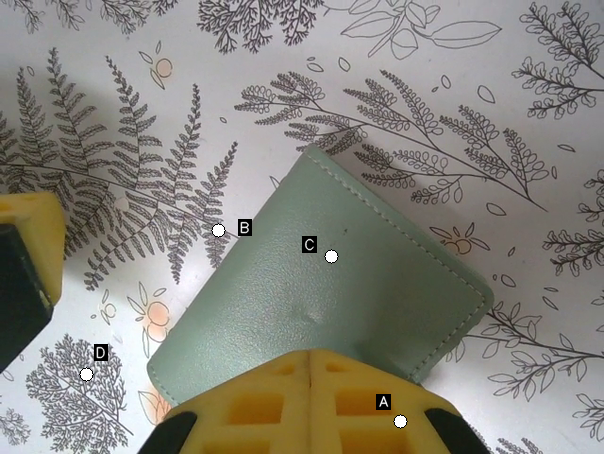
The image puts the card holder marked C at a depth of 9.9 centimeters.
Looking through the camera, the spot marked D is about 16.6 centimeters away.
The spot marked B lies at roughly 14.4 centimeters from the camera.
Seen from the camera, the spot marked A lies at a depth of 6.0 centimeters.
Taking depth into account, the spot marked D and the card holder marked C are 13.9 centimeters apart.
